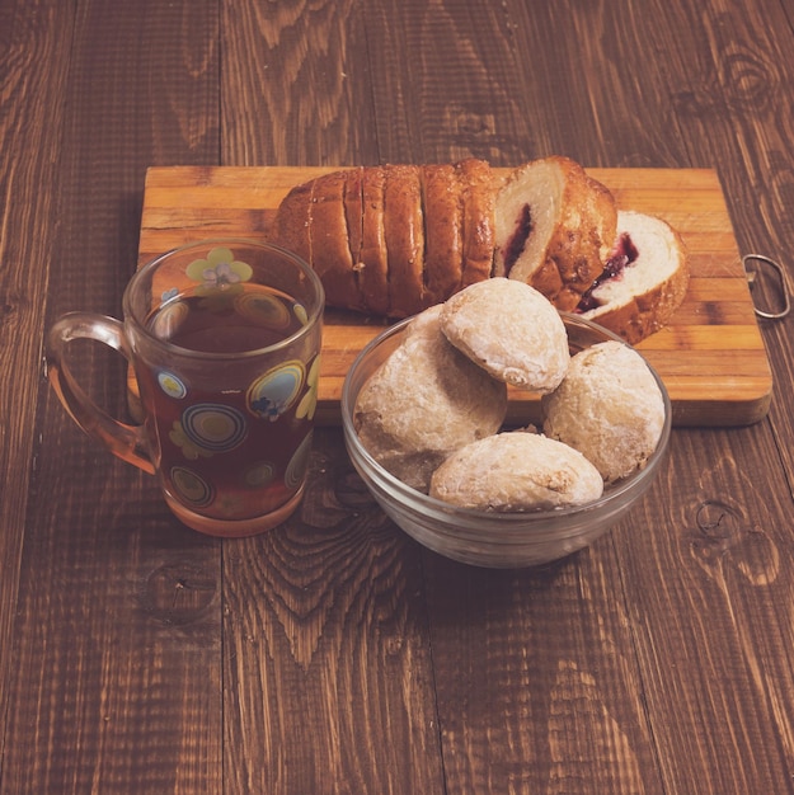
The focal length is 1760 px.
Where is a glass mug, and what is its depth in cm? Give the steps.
Location: (212, 381)
Edges: (197, 244), (228, 536)
Apparent span = √((228 − 197)² + (536 − 244)²) = 294 px
Physical span ≈ 11.8 cm
Distance = focal length × physical span / apparent span = 1760 × 11.8 / 294 = 70.6 cm
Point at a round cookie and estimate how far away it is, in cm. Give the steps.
Location: (426, 403)
Edges: (389, 470), (456, 349)
Apparent span = √((456 − 389)² + (470 − 349)²) = 138 px
Physical span ≈ 5.6 cm
Distance = focal length × physical span / apparent span = 1760 × 5.6 / 138 = 71.4 cm
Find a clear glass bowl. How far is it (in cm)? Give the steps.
Location: (489, 525)
Edges: (347, 448), (624, 514)
Apparent span = √((624 − 347)² + (514 − 448)²) = 285 px
Physical span ≈ 11.2 cm
Distance = focal length × physical span / apparent span = 1760 × 11.2 / 285 = 69.2 cm
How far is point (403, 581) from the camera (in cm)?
73.6
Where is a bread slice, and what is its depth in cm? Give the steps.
Location: (554, 229)
Edges: (548, 158), (559, 309)
Apparent span = √((559 − 548)² + (309 − 158)²) = 151 px
Physical span ≈ 7.0 cm
Distance = focal length × physical span / apparent span = 1760 × 7.0 / 151 = 81.6 cm
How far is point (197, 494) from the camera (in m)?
0.728
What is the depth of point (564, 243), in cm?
80.4
